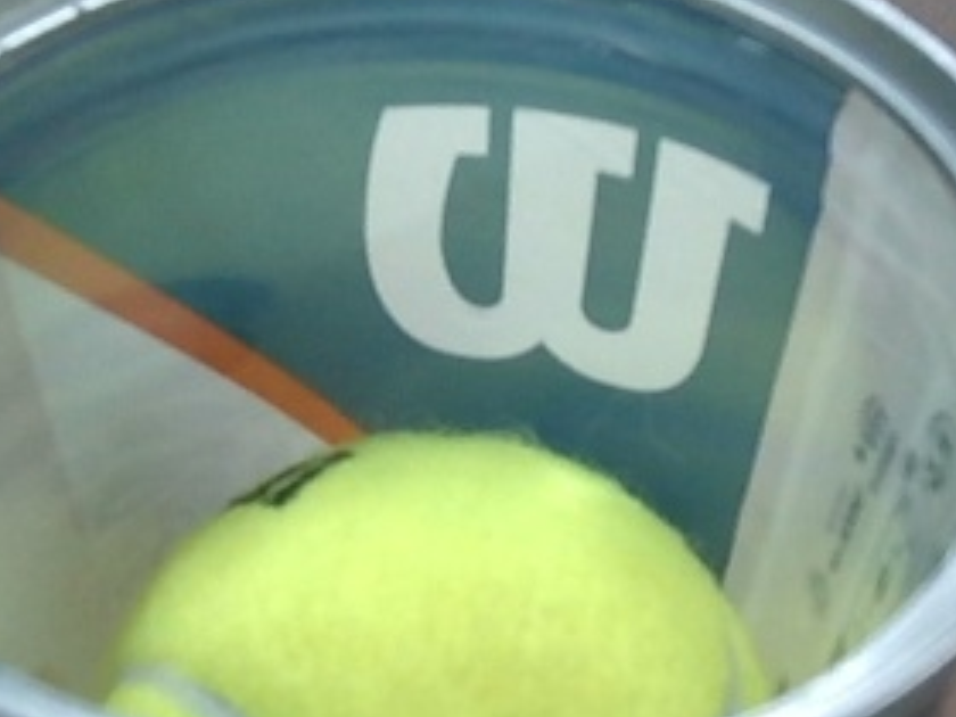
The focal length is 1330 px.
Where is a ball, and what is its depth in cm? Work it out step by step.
Pixel: (418, 595)
Opposite edges: (138, 599), (725, 599)
Size in pixels = 725 − 138 = 587 px
Physical size ≈ 6.5 cm
Depth = focal length × physical size ÷ size in pixels = 1330 × 6.5 ÷ 587 = 14.7 cm
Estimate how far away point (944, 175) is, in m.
0.107
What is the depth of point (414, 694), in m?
0.130
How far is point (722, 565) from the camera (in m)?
0.147
